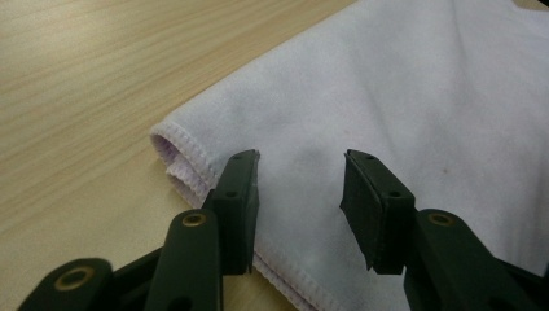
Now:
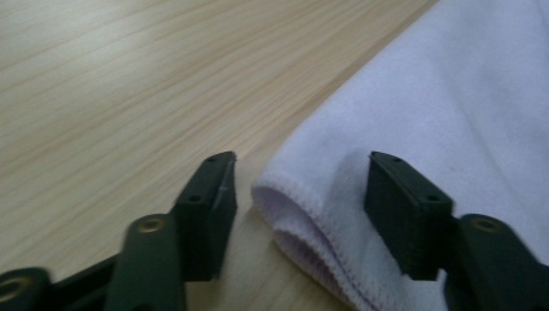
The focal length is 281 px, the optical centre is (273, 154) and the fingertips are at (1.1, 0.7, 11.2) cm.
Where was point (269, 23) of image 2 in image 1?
[207, 5]
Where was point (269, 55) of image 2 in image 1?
[204, 33]
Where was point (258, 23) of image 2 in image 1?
[196, 5]
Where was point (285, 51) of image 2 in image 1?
[219, 31]
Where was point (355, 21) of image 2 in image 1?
[291, 9]
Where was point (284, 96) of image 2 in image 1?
[212, 71]
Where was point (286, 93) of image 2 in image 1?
[215, 69]
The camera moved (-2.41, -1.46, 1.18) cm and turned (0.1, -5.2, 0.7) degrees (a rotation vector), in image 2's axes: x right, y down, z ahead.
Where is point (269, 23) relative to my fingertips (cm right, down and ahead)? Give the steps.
Match in image 1: (207, 5)
Lens distortion: small
Without the rotation = (207, 5) rotated by (-0.1, 5.2, -0.7) degrees = (232, 9)
Parallax in x = 232 - 269 = -37 px
Pixels from centre = 232 - 273 = -41 px
Depth = (focal length * move right - pixels from centre * move ahead) / parallax = (281 * (-2.41) - (-41) * 1.18) / (-37) = (-677.21 - (-48.38)) / (-37) = -628.83 / (-37) = 17.0 cm
Right of the camera = (x - centre x) * depth / focal length = (269 - 273) * 17.0 / 281 = -0.2 cm
Down from the camera = (y - centre y) * depth / focal length = (23 - 154) * 17.0 / 281 = -7.9 cm
From the fingertips = (right, down, depth) - fingertips = (-0.2, -7.9, 17.0) - (1.1, 0.7, 11.2) = (-1.3, -8.6, 5.8) cm
Would the fingertips close on that exact spot? no
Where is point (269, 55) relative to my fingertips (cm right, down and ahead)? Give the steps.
Match in image 1: (204, 33)
Lens distortion: small
Without the rotation = (204, 33) rotated by (-0.1, 5.2, -0.7) degrees = (229, 36)
Parallax in x = 229 - 269 = -40 px
Pixels from centre = 229 - 273 = -44 px
Depth = (focal length * move right - pixels from centre * move ahead) / parallax = (281 * (-2.41) - (-44) * 1.18) / (-40) = (-677.21 - (-51.92)) / (-40) = -625.29 / (-40) = 15.6 cm
Right of the camera = (x - centre x) * depth / focal length = (269 - 273) * 15.6 / 281 = -0.2 cm
Down from the camera = (y - centre y) * depth / focal length = (55 - 154) * 15.6 / 281 = -5.5 cm
From the fingertips = (right, down, depth) - fingertips = (-0.2, -5.5, 15.6) - (1.1, 0.7, 11.2) = (-1.3, -6.2, 4.4) cm
Would the fingertips close on that exact spot? no
